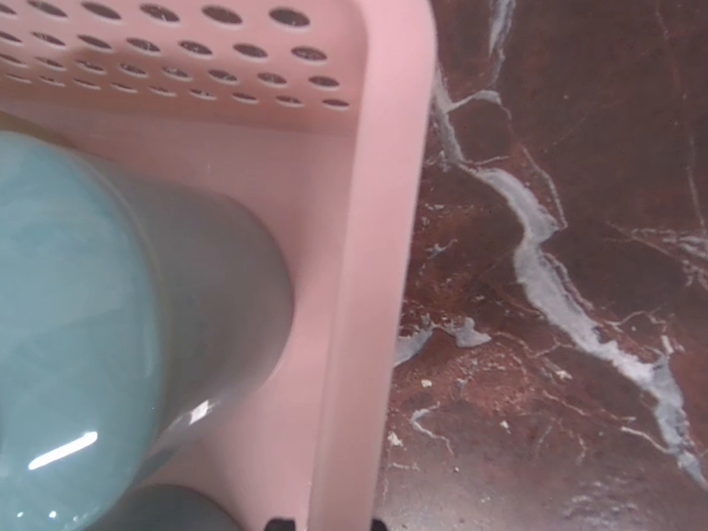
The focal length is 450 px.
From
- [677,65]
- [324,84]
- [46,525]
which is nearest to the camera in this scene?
[46,525]

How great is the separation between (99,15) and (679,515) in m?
0.210

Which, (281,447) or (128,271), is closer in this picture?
(128,271)

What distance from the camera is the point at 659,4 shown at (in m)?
0.148

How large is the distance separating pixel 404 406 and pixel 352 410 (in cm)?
8.8

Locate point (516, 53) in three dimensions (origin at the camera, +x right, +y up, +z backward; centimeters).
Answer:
(5.2, 6.4, -15.5)

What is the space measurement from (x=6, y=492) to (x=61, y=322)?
0.031m

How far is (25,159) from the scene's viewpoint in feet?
0.275

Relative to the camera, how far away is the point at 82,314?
0.078 metres

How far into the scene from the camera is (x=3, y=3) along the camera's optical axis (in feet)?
0.344

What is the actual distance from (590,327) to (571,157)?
5.1 centimetres

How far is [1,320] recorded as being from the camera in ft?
0.253

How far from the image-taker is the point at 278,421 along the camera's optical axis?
16.3 cm

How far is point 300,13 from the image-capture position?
95mm

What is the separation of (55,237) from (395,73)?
6.7 centimetres

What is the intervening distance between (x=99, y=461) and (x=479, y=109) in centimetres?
14.2

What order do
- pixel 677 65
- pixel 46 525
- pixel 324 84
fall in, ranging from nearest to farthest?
1. pixel 46 525
2. pixel 324 84
3. pixel 677 65

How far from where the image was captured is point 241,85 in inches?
5.16

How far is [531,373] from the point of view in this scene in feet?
0.508

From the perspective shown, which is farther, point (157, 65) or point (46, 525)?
point (157, 65)

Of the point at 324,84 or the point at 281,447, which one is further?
the point at 281,447

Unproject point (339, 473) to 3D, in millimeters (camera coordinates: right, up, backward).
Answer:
(-3, -34, -78)

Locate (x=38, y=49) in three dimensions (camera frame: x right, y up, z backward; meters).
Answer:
(-0.090, 0.057, -0.125)
